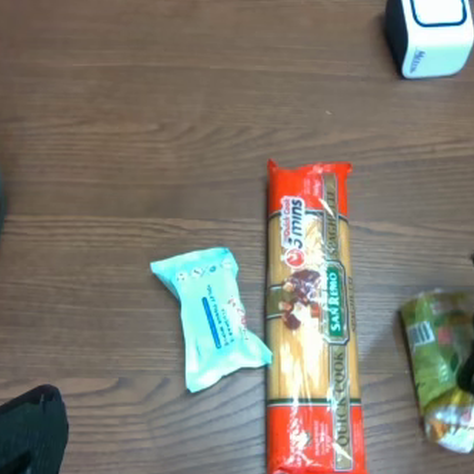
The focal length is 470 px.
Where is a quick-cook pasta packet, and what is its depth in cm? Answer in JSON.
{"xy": [316, 427], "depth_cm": 38.6}
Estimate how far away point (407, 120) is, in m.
0.573
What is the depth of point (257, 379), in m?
0.428
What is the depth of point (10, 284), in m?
0.434
